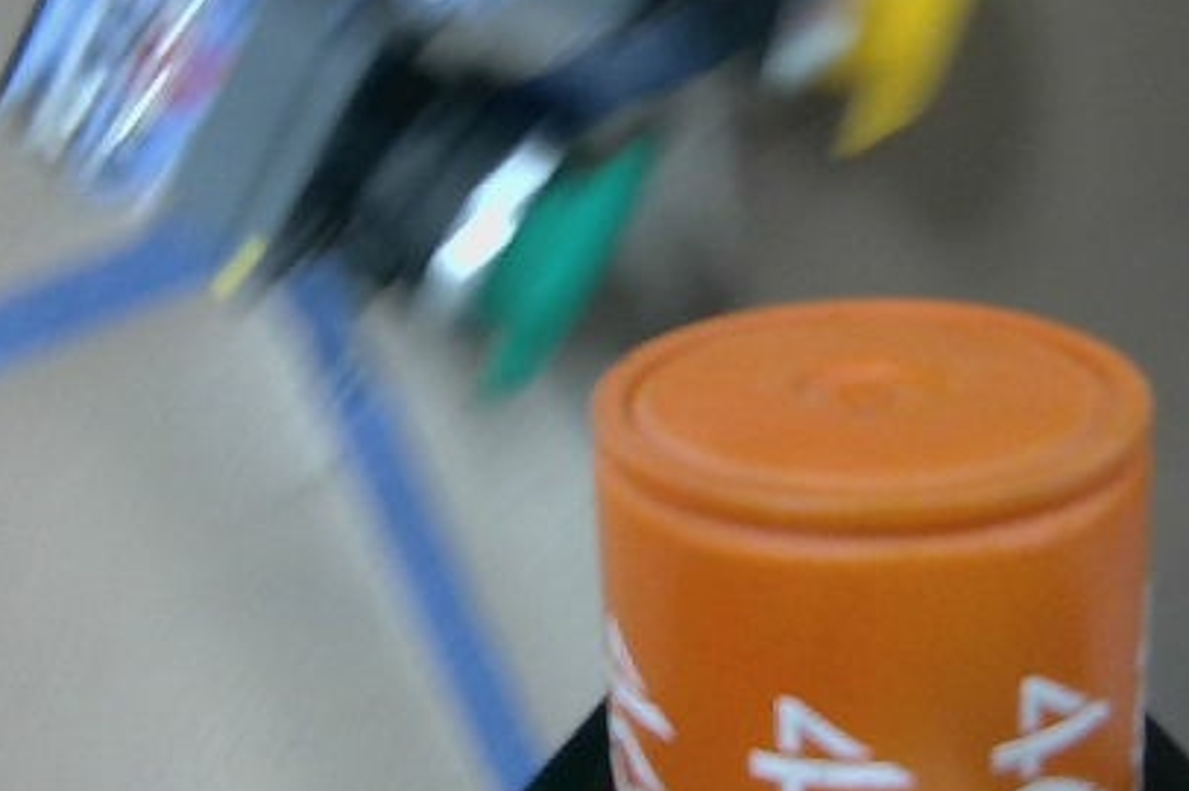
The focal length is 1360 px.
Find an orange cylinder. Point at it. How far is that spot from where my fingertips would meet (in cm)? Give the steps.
Where the fingertips would meet: pixel (848, 735), depth: about 16.0 cm
Orange cylinder: pixel (865, 625), depth: about 9.4 cm
Ahead = object depth - fingertip depth = 9.4 - 16.0 = -6.6 cm
Right of the fingertips: about -0.4 cm
Down from the fingertips: about -3.1 cm
Straight-line distance = sqrt(ahead^2 + right^2 + down^2) = sqrt((-6.6)^2 + (-0.4)^2 + (-3.1)^2) = 7.3 cm
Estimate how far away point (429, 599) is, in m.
0.219
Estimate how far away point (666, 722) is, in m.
0.102
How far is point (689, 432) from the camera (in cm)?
10.4
